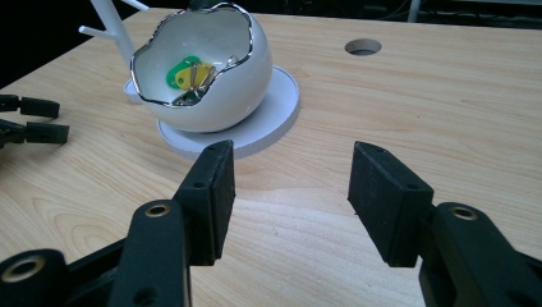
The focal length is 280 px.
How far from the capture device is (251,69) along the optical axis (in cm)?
23.6

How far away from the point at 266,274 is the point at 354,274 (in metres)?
0.06

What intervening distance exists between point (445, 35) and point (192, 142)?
0.36 metres

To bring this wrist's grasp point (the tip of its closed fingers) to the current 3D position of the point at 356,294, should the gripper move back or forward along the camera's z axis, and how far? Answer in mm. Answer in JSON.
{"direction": "forward", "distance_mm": 70}

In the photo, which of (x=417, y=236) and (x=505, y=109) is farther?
(x=505, y=109)

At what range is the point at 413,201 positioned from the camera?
0.07 metres

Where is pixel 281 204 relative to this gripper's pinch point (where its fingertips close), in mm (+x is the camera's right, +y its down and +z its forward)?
(1, 37, 124)

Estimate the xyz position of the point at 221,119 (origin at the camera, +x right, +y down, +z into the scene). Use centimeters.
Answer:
(-4.4, -3.1, 25.3)

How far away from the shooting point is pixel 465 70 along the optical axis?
318 millimetres

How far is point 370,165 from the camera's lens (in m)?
0.09

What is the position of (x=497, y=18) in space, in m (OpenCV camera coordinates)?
(1.301, -0.770, 1.580)

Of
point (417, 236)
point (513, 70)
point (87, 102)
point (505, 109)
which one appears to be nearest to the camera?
point (417, 236)

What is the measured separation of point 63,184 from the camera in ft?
0.97

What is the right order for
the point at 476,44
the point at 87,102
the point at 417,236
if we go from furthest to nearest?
the point at 87,102 → the point at 476,44 → the point at 417,236

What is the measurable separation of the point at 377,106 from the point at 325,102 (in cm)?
5.6

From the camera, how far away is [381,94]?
0.31 metres

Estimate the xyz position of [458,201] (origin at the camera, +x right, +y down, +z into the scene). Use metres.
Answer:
(0.146, 0.037, 0.214)

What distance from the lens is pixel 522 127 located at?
0.824 ft

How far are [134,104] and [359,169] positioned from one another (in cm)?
36.3

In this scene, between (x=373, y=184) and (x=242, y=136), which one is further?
(x=242, y=136)

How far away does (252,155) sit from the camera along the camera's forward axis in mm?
279

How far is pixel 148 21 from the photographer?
23.40 inches

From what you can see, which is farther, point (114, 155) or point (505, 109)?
point (114, 155)

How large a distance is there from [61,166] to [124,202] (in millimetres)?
115

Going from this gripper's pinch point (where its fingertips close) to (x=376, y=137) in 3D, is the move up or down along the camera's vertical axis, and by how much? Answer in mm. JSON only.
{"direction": "up", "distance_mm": 22}

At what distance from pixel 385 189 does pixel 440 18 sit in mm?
2103

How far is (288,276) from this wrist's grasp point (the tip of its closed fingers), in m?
0.12
